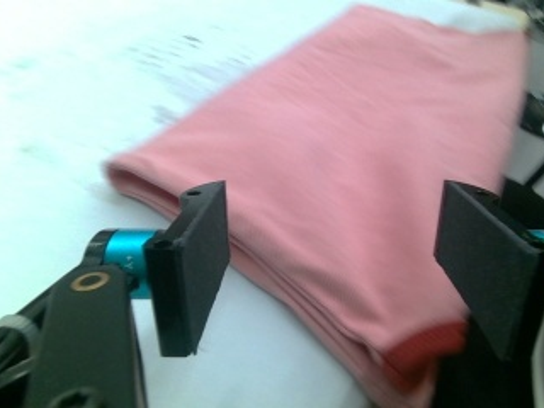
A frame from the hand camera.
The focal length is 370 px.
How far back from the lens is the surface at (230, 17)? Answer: 0.367 m
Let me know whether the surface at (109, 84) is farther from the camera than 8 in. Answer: yep
